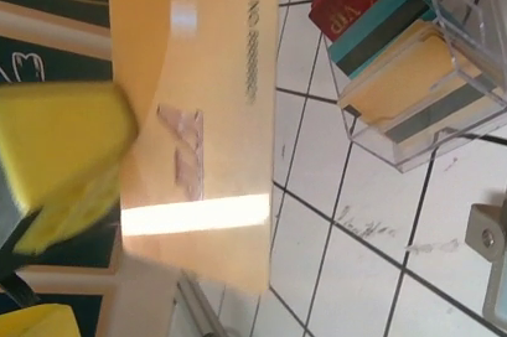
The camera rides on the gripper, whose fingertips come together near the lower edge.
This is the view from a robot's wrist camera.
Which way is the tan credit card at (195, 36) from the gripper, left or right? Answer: Left
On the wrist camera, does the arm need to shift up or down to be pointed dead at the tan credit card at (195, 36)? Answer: Up
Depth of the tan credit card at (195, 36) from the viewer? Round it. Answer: 0.13 metres
